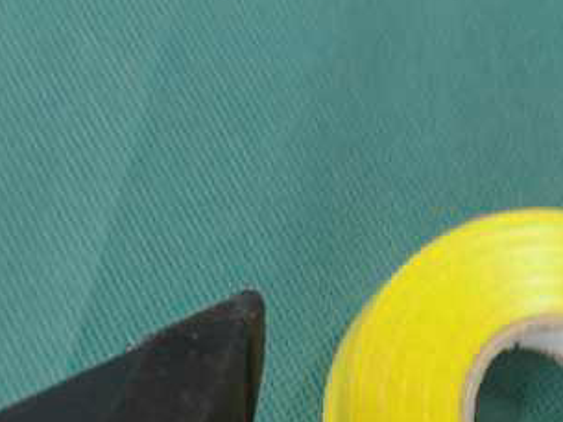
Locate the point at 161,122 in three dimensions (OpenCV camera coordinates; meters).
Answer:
(-0.022, -0.016, 0.224)

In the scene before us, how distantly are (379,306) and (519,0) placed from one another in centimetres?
8.3

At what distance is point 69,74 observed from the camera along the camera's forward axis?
0.733 ft

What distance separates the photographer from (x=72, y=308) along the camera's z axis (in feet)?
0.685

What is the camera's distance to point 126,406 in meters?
0.106

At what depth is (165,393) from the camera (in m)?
0.111

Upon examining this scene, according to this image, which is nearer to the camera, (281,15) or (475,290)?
(475,290)

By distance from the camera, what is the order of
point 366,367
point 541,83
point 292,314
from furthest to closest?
1. point 541,83
2. point 292,314
3. point 366,367

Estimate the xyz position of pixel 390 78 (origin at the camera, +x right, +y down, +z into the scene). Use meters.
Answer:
(0.021, -0.026, 0.235)

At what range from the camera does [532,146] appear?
23.6 centimetres

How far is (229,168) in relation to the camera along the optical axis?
223 millimetres

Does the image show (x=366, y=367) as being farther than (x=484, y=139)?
No

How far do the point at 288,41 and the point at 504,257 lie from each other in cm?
6.2

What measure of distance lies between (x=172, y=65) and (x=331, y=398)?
0.071 meters

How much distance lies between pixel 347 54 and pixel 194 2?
0.102ft

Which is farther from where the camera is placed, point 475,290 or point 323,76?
point 323,76

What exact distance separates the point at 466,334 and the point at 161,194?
0.061m

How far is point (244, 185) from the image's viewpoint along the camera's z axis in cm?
22.2

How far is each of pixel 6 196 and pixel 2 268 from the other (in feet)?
0.044

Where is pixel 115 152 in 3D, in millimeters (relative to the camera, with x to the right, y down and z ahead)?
(-30, -11, 220)

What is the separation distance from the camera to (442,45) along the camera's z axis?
0.240m

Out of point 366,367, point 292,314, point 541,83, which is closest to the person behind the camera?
point 366,367

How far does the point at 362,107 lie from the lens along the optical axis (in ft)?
0.761
